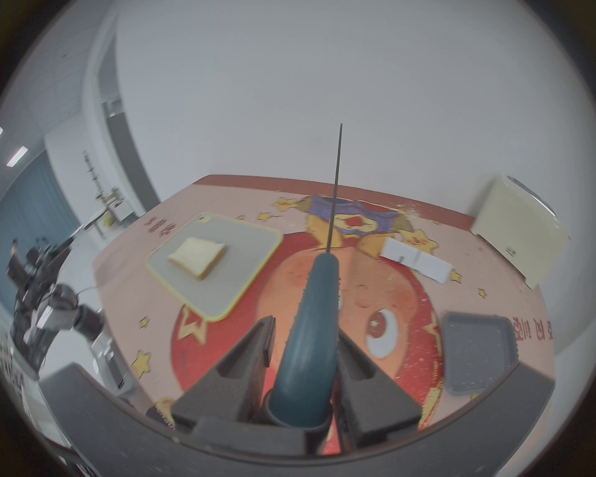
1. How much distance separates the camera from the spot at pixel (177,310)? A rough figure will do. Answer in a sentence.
I'd estimate 0.20 m.
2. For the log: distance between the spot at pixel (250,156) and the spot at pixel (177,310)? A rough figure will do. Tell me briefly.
approx 0.52 m
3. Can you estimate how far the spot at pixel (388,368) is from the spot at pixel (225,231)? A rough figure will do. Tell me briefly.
About 0.35 m.
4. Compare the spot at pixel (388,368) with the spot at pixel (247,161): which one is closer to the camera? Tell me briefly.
The spot at pixel (388,368), it seems.
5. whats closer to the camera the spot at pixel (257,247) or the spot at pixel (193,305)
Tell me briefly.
Looks like the spot at pixel (193,305).
